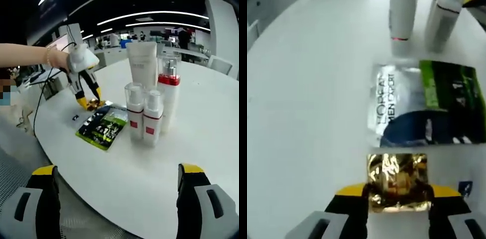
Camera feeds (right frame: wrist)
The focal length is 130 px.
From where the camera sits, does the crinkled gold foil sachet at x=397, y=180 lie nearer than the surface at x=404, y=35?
yes
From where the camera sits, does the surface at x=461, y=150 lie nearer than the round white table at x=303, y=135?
yes
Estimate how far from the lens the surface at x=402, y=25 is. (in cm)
About 11.3 cm from the camera.
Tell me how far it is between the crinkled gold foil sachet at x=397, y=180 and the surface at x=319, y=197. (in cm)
10.0 cm or so.
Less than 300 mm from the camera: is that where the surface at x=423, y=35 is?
yes
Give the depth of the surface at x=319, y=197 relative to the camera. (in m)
Around 0.129 m.
